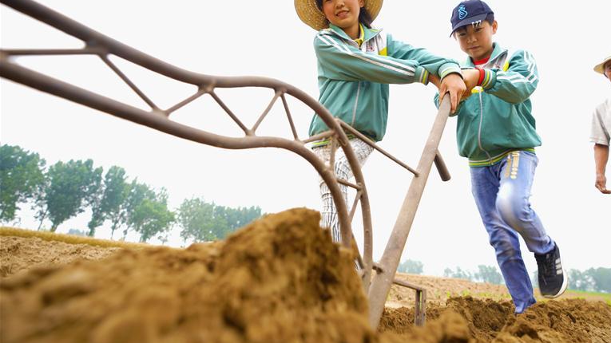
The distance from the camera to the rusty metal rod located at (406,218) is 1.33 m.
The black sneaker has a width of 0.11 m.
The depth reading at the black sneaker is 1.81 m.
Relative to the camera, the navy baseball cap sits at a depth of 1.97 m.
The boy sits 1.95 m from the camera.
